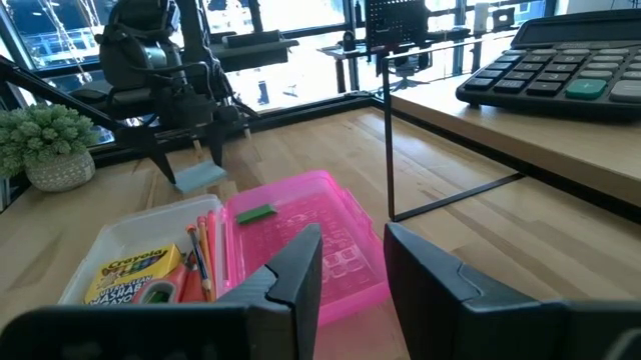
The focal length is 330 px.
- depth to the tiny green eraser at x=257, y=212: 41 cm.
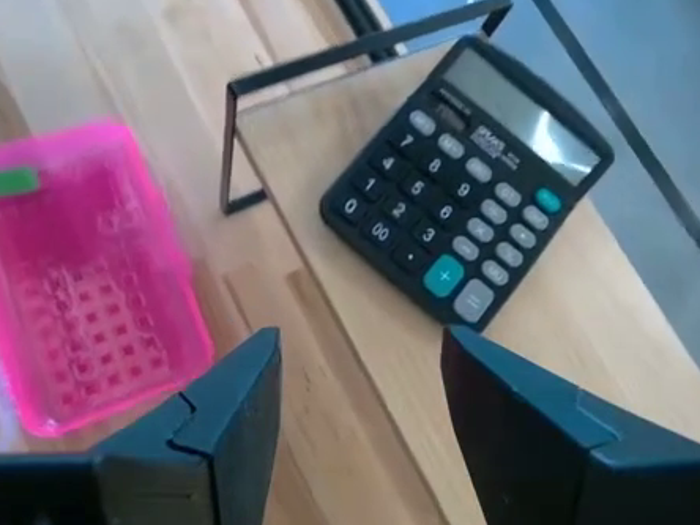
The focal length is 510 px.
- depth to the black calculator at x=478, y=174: 30 cm.
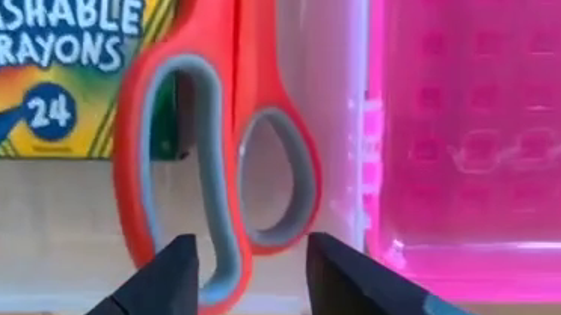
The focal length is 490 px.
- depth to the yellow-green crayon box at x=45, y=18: 12 cm.
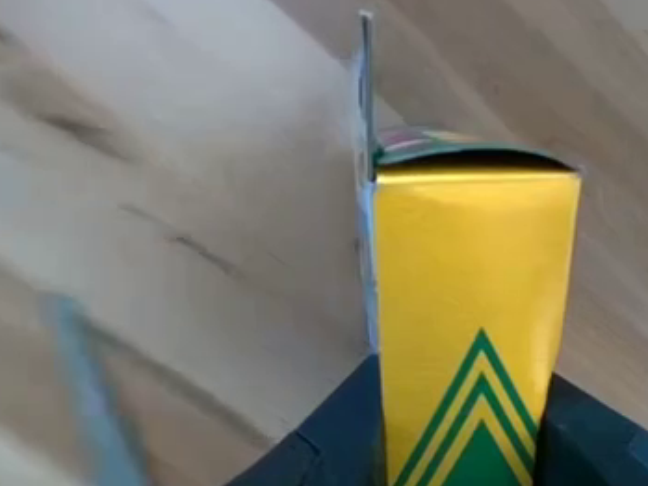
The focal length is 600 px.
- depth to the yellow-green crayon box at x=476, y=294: 7 cm.
